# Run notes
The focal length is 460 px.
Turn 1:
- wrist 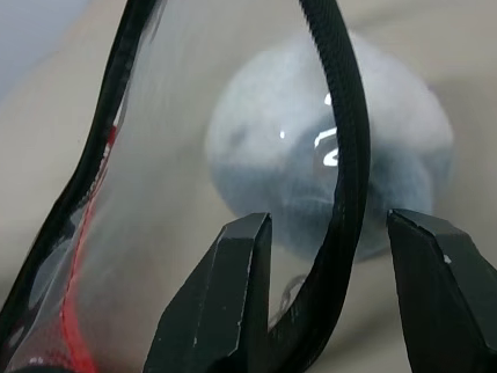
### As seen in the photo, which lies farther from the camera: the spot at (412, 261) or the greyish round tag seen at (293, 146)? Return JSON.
{"value": "greyish round tag seen at (293, 146)"}

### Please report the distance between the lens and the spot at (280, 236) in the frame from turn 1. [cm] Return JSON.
{"value_cm": 11.8}

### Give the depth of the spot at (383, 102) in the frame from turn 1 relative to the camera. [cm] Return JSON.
{"value_cm": 11.7}

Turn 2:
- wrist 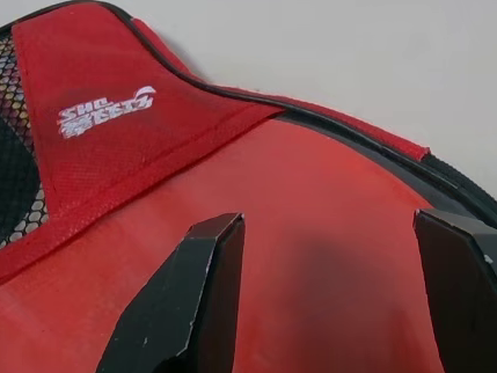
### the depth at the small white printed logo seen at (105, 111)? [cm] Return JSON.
{"value_cm": 17.5}

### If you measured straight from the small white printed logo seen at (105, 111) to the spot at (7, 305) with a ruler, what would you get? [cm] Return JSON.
{"value_cm": 7.5}

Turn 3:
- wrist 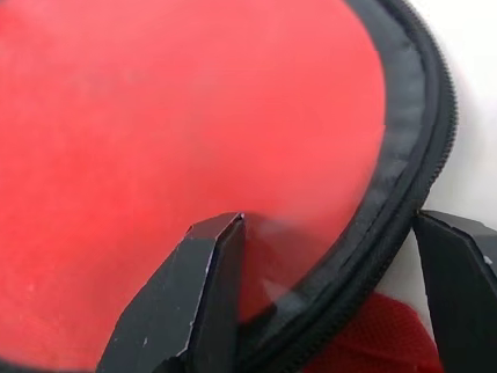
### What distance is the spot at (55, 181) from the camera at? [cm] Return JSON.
{"value_cm": 11.0}

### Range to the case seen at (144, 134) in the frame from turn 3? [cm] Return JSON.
{"value_cm": 11.2}

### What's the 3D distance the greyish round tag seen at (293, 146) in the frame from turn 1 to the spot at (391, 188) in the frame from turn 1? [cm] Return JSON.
{"value_cm": 2.6}

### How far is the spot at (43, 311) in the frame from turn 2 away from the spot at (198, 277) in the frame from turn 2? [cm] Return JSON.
{"value_cm": 8.4}

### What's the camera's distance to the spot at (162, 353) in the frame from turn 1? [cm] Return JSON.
{"value_cm": 6.2}

